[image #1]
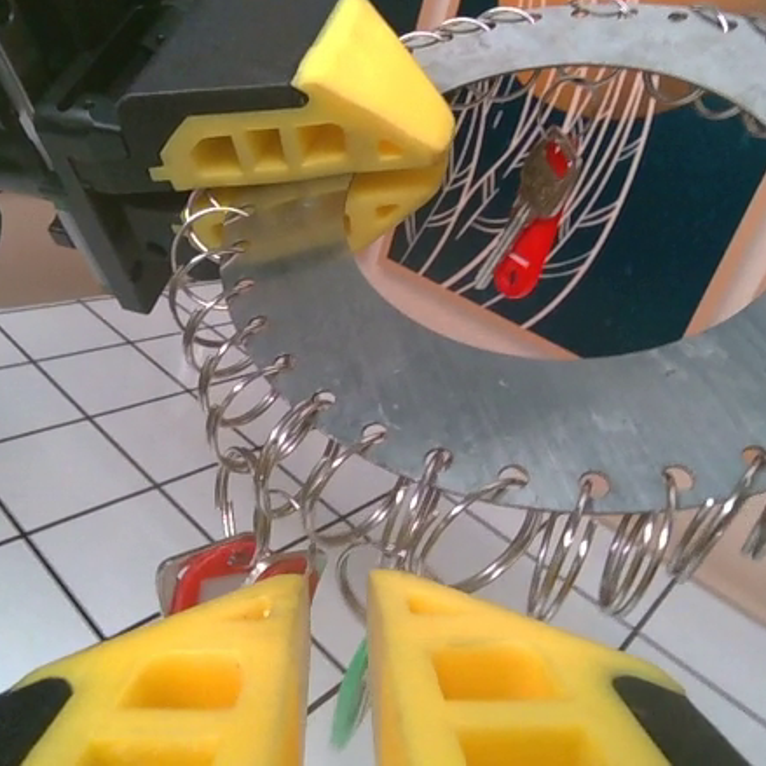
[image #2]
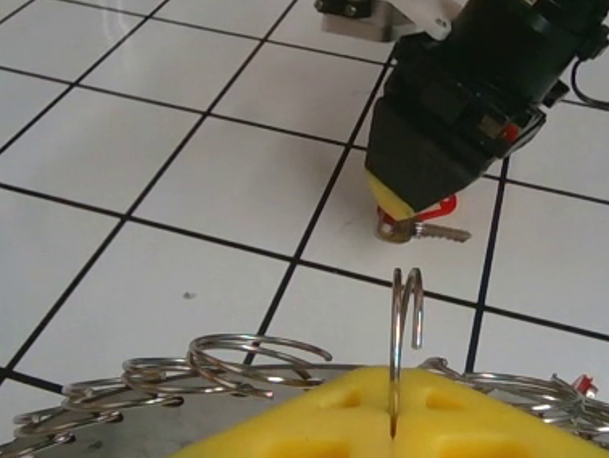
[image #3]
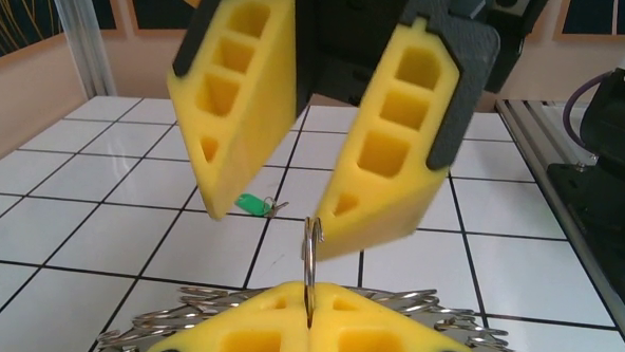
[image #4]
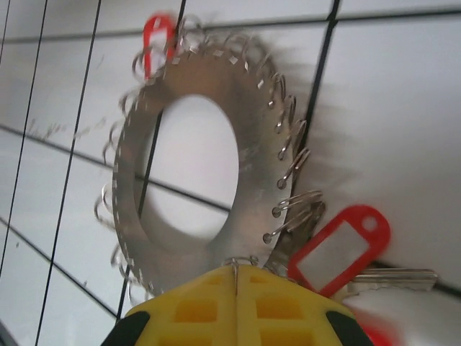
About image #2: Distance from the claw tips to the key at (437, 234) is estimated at 266 millimetres.
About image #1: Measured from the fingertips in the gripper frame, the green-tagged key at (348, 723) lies 9 millimetres to the right, 261 millimetres down and 167 millimetres forward.
